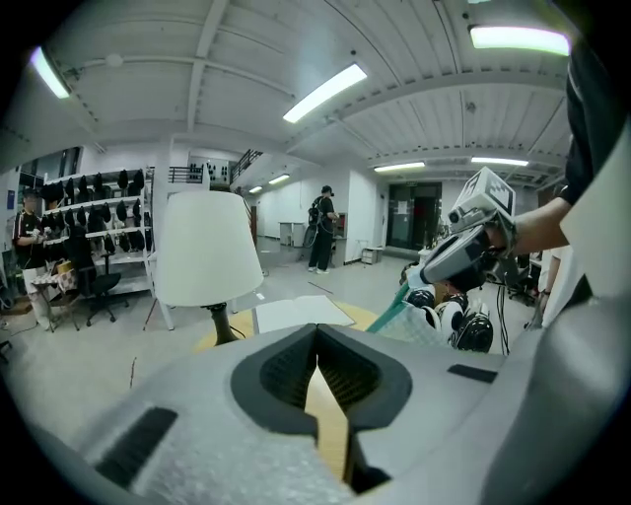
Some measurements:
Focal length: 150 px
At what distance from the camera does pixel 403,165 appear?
2.88 m
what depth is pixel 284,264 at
3.65 m
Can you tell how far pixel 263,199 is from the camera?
5.38 m
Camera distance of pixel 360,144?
2.95 m
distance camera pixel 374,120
2.07 m
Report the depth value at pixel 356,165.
3.53 m
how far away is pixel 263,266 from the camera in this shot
3.50 m
